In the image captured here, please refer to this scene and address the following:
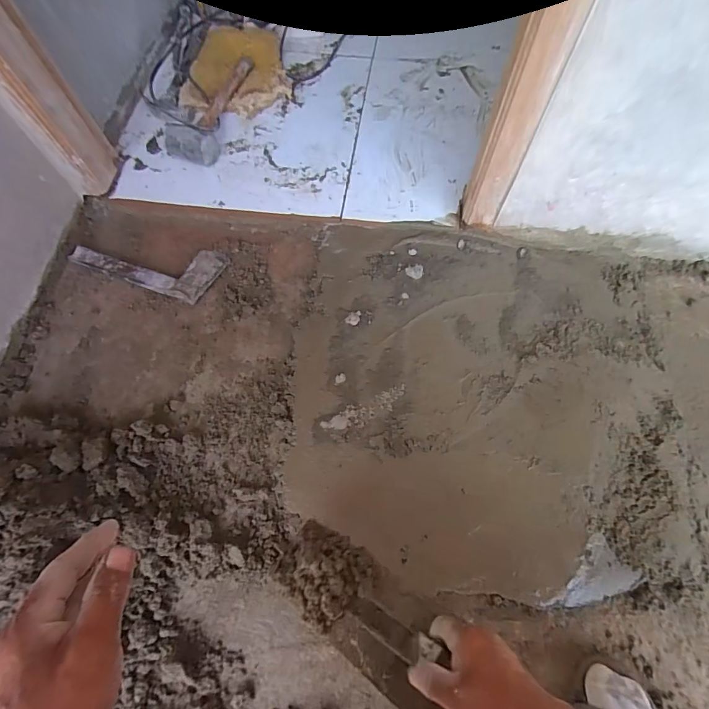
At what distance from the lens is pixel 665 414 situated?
62.0cm

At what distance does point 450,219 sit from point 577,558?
58.4 cm

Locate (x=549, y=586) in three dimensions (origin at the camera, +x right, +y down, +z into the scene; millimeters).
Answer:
(263, 313, 531)

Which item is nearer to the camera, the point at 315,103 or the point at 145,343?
the point at 145,343

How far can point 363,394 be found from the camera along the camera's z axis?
0.631 metres

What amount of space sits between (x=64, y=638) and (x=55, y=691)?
2.8 cm

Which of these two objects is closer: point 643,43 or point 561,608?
point 643,43

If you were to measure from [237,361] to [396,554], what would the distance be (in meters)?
0.392

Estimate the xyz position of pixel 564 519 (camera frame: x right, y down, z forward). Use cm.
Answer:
(29.6, 23.2, 55.6)

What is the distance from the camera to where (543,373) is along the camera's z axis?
0.635 metres

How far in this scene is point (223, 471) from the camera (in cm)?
60.7

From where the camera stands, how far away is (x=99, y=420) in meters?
0.638

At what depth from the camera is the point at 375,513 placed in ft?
1.857

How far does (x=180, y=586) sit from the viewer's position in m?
0.552

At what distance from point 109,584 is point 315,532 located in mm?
268

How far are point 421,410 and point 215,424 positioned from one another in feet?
1.082

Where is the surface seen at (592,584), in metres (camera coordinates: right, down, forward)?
(0.324, 0.313, 0.536)

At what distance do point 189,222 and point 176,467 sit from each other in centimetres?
47.1

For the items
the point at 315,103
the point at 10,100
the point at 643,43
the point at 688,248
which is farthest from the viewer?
the point at 315,103

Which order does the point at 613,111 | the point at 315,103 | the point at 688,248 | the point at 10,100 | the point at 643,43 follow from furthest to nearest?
the point at 315,103
the point at 688,248
the point at 10,100
the point at 613,111
the point at 643,43

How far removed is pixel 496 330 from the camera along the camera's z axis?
2.203ft

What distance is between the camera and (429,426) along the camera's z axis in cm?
60.9

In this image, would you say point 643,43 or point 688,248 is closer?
point 643,43
